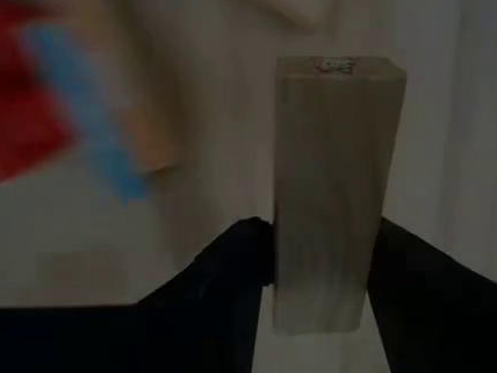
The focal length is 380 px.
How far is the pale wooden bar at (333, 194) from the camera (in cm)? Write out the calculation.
True size ≈ 2.4 cm
Edge pixels: (275, 193), (385, 196)
Size in the image = √((385 - 275)² + (196 - 193)²) = 110 px
Depth = focal length × true size / size in the image = 380 × 2.4 / 110 = 8.3 cm
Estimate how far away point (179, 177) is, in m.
0.184
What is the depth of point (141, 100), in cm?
14.7
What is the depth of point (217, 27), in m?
0.161
